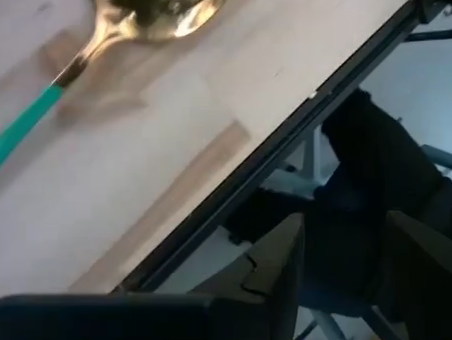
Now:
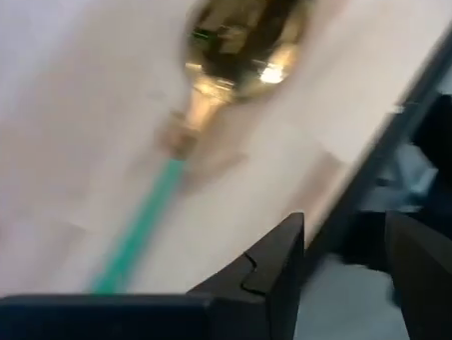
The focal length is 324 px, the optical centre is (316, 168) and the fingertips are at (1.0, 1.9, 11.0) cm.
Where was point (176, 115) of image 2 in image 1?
[73, 41]
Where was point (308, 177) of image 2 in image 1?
[214, 141]
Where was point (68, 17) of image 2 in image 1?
out of view
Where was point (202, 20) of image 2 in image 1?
out of view
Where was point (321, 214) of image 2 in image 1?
[223, 182]
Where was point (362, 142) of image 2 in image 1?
[275, 119]
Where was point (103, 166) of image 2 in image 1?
out of view
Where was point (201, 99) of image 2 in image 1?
[102, 29]
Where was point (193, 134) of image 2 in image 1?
[82, 63]
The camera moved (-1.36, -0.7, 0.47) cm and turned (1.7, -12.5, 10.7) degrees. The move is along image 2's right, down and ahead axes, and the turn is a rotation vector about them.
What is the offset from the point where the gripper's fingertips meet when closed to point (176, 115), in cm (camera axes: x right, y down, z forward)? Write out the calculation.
Match in image 1: (73, 41)
Lens distortion: too large to triangulate
Depth by eye ≈ 13.4 cm
Right of the camera = (x − centre x) × depth / focal length = (176 − 316) × 13.4 / 324 = -5.8 cm
Down from the camera = (y − centre y) × depth / focal length = (115 − 168) × 13.4 / 324 = -2.2 cm
Offset = (right, down, depth) − fingertips = (-5.8, -2.2, 13.4) − (1.0, 1.9, 11.0) = (-6.8, -4.1, 2.4) cm
Between the fingers? no
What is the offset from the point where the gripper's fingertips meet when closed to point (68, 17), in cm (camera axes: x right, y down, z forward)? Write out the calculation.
Match in image 1: out of view, so can't triangulate
Depth by eye ≈ 10.9 cm
Right of the camera ≈ -8.5 cm
Down from the camera ≈ -5.1 cm
Offset = (right, down, depth) − fingertips = (-8.5, -5.1, 10.9) − (1.0, 1.9, 11.0) = (-9.5, -7.0, -0.1) cm
Between the fingers? no
